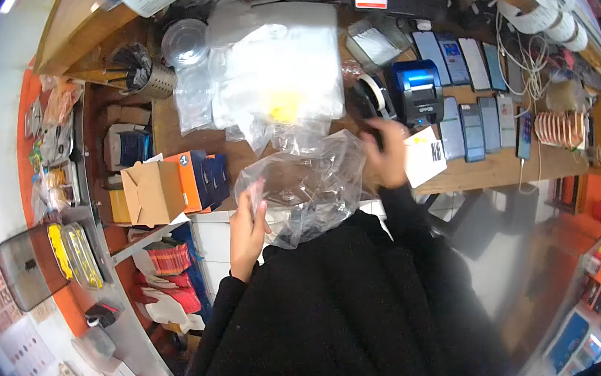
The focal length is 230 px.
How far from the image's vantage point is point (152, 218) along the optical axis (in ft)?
1.048

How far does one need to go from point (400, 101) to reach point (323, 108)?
17.3cm

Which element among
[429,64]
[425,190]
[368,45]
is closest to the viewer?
[429,64]

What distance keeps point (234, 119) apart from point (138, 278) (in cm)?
159.4

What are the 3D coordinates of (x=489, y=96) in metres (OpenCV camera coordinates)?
(0.548, -0.265, 0.453)

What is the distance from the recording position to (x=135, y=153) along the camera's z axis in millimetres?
1057

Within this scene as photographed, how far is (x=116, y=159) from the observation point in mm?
1040

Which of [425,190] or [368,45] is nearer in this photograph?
[368,45]

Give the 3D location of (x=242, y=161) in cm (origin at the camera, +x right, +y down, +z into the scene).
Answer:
(-13.6, -6.2, 52.5)

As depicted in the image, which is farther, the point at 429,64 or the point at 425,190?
the point at 425,190

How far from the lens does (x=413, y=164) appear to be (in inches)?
18.21

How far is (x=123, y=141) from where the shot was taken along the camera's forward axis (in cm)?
102.1

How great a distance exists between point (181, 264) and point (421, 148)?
1.420m

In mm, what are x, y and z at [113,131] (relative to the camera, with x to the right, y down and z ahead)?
(-1196, -356, 1060)

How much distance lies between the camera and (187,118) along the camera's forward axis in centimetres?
52.3

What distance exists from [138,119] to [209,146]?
106.5cm

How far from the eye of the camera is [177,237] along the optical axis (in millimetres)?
1306

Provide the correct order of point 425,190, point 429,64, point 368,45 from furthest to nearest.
point 425,190 > point 368,45 > point 429,64

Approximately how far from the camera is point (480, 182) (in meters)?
0.524

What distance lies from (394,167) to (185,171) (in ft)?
1.198

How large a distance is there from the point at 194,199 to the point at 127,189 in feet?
0.425

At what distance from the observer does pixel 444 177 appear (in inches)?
20.75
